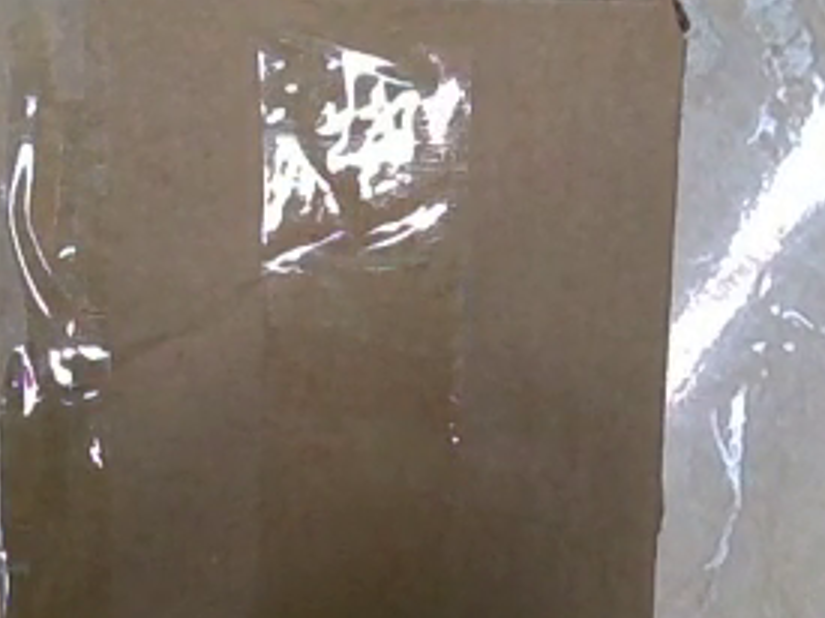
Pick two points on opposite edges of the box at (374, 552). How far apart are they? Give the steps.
True span ~ 5.9 cm
Endpoints: (4, 552), (652, 552)
Apparent span = 652 - 4 = 648 px
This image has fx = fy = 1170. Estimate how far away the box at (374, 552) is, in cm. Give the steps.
Depth = focal length * true span / apparent span = 1170 * 5.9 / 648 = 10.7 cm
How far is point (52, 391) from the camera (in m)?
0.103
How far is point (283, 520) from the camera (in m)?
0.104
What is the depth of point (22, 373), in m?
0.104
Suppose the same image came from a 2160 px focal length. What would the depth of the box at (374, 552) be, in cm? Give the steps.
Depth = focal length * true span / apparent span = 2160 * 5.9 / 648 = 19.7 cm
